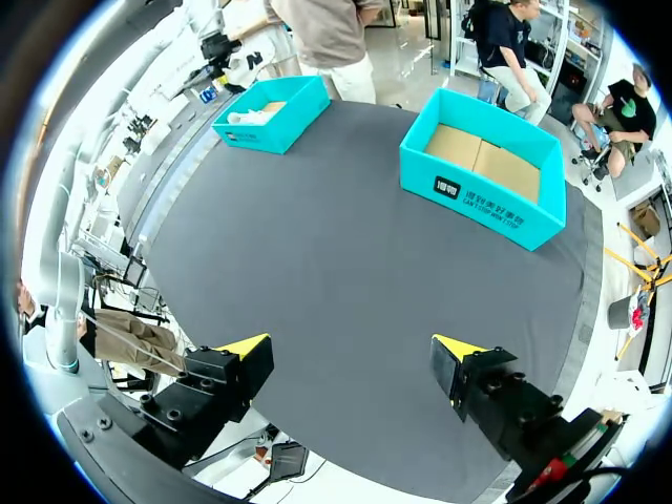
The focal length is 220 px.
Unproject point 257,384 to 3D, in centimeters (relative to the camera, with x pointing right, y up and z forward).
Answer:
(-4.6, -6.1, 8.7)

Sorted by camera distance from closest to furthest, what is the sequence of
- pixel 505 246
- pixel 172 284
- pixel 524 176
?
pixel 505 246
pixel 524 176
pixel 172 284

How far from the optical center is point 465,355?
3.44 inches

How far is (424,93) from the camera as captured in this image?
5.635 feet

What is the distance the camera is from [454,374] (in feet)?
0.292

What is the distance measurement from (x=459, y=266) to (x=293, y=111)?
653 mm

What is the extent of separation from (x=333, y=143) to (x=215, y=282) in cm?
54.2

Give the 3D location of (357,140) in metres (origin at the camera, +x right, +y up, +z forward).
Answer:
(0.014, 0.355, 0.595)

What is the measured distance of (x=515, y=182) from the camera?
453mm

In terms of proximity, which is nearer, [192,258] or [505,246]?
[505,246]

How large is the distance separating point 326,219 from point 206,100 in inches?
65.79

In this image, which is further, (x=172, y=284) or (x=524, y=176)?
(x=172, y=284)

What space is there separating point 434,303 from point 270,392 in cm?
42.2

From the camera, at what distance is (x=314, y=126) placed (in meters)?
0.658

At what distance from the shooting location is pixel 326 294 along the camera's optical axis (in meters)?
0.471

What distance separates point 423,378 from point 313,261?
1.147 ft

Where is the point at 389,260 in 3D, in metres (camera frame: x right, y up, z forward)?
(0.077, -0.005, 0.466)

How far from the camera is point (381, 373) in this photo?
1.305 feet

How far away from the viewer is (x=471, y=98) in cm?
40.6

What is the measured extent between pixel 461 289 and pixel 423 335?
0.123 m

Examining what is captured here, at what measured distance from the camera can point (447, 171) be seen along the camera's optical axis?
1.218ft

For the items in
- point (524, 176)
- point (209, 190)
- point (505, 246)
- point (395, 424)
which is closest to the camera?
point (395, 424)

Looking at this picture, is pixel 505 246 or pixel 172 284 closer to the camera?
pixel 505 246
